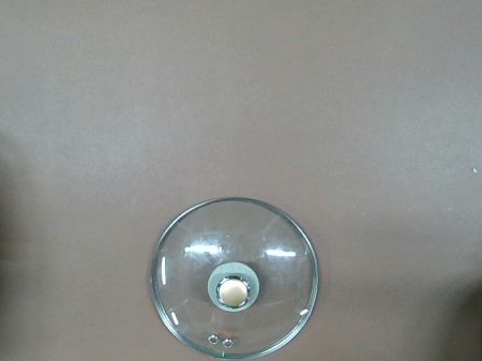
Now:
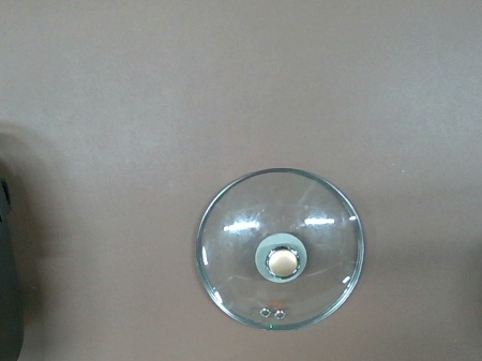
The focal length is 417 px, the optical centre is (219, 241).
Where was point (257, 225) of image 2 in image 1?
[213, 251]
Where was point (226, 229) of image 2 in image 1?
[183, 252]
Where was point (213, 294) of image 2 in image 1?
[165, 315]
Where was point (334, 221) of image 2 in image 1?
[292, 255]
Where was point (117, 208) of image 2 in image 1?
[77, 218]
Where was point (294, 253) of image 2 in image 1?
[245, 284]
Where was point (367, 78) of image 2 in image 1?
[337, 120]
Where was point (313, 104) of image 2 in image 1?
[281, 138]
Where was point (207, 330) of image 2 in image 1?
[155, 351]
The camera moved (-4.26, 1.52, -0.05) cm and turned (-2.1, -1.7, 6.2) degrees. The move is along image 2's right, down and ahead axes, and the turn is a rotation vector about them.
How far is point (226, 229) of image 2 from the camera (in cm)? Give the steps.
In image 1: (183, 252)
Lens distortion: small
With the camera's turn undone = (183, 252) rotated by (2.1, 1.7, -6.2) degrees = (196, 240)
Parallax in x = 196 - 226 = -30 px
Pixels from centre = 196 - 219 = -23 px
Depth = (focal length * move right - pixels from centre * move ahead) / parallax = (417 * (-4.26) - (-23) * (-0.05)) / (-30) = (-1776.42 - 1.15) / (-30) = -1777.57 / (-30) = 59.3 cm
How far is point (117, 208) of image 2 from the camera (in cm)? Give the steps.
In image 1: (77, 218)
Lens distortion: small
With the camera's turn undone = (77, 218) rotated by (2.1, 1.7, -6.2) degrees = (88, 218)
Parallax in x = 88 - 117 = -29 px
Pixels from centre = 88 - 219 = -131 px
Depth = (focal length * move right - pixels from centre * move ahead) / parallax = (417 * (-4.26) - (-131) * (-0.05)) / (-29) = (-1776.42 - 6.55) / (-29) = -1782.97 / (-29) = 61.5 cm
